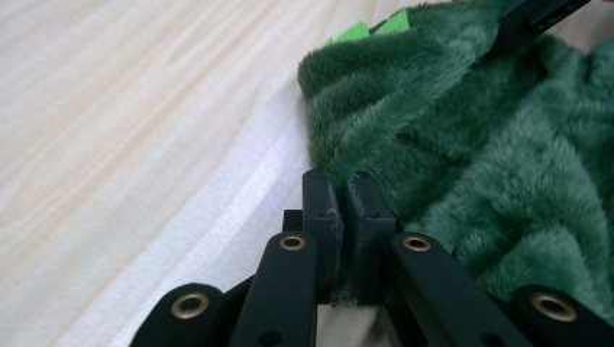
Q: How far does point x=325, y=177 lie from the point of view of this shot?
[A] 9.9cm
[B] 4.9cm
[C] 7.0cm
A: A
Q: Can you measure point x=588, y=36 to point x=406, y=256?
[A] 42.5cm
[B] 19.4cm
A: B
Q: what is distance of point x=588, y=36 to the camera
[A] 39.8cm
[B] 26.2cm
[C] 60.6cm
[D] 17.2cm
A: D
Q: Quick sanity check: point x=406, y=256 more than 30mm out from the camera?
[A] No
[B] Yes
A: B
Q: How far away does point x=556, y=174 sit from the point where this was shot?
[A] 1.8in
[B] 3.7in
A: B
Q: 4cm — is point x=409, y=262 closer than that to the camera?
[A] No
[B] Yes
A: A
